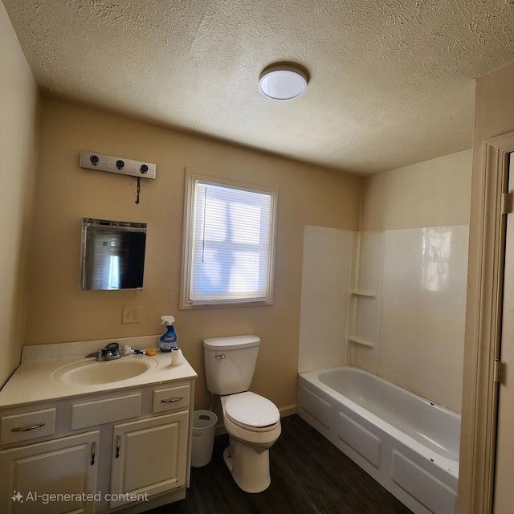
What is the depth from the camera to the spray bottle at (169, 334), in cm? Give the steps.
Edge pixels: (168, 315), (168, 352)
True size across the line of sight: about 25.7 cm
Size in the image = 352 - 315 = 37 px
Focal length: about 280 px
Depth = focal length * true size / size in the image = 280 * 25.7 / 37 = 194.5 cm
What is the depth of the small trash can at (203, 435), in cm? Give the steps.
Edge pixels: (205, 409), (201, 467)
True size across the line of sight: about 40.3 cm
Size in the image = sqrt((205 - 201)^2 + (467 - 409)^2) = 58 px
Depth = focal length * true size / size in the image = 280 * 40.3 / 58 = 194.6 cm
